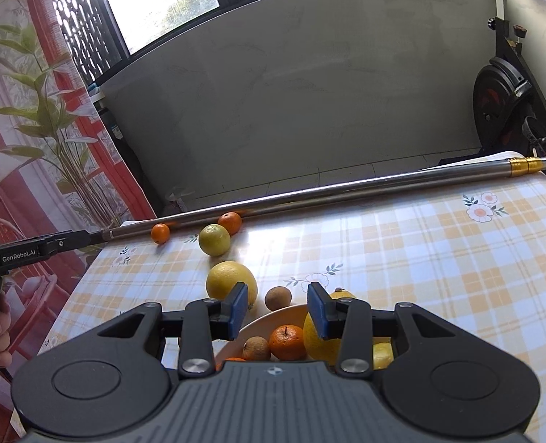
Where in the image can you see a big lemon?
(318, 336)

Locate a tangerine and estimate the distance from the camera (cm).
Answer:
(288, 342), 22.0 cm

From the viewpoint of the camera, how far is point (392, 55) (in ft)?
3.293

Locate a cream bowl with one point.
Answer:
(273,316)

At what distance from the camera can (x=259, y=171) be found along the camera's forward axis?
1.548 meters

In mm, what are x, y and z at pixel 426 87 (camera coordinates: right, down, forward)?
(755, -663, 1055)

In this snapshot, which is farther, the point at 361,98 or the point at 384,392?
the point at 361,98

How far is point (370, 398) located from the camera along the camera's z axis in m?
0.044

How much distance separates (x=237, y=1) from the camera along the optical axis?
106.1cm

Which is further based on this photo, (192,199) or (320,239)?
(192,199)

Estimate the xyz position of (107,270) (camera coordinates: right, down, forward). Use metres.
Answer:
(-0.338, 0.100, 0.473)

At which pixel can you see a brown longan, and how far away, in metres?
(256, 348), 0.225 metres

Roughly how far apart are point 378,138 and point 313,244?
3.809ft

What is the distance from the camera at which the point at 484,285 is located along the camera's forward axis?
209 millimetres

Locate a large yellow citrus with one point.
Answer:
(228, 281)

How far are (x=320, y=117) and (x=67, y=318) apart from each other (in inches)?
51.69

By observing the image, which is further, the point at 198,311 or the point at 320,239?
the point at 320,239

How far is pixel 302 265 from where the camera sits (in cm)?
33.1

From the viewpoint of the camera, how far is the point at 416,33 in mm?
898

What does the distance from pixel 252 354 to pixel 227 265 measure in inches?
4.16

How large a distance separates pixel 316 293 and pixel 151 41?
69.41 inches

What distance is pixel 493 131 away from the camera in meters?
0.819
